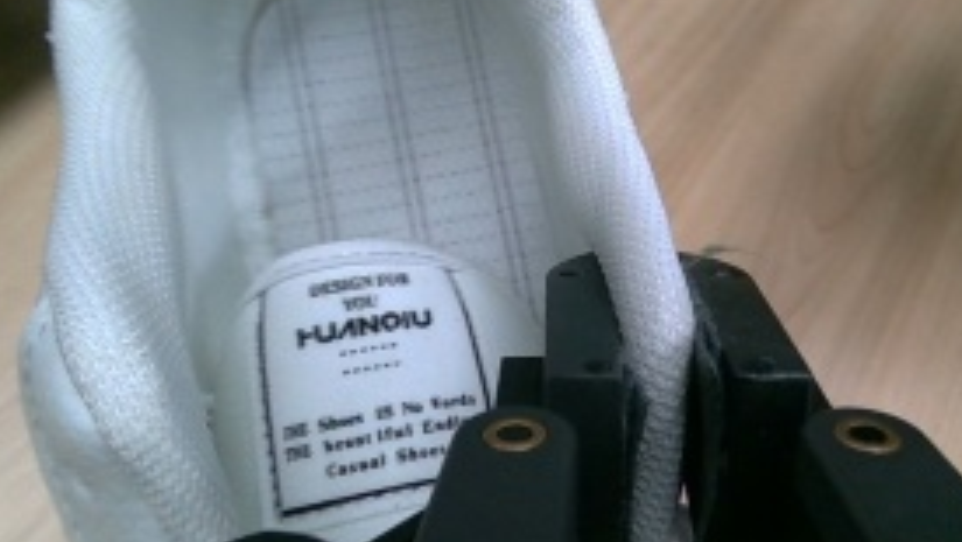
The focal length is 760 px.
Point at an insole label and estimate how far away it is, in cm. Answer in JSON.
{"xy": [369, 347], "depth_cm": 10.8}
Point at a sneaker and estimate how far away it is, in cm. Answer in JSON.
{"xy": [351, 141], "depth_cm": 15.7}
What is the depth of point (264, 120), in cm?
14.8
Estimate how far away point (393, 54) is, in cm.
16.1
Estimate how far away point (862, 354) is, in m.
0.252
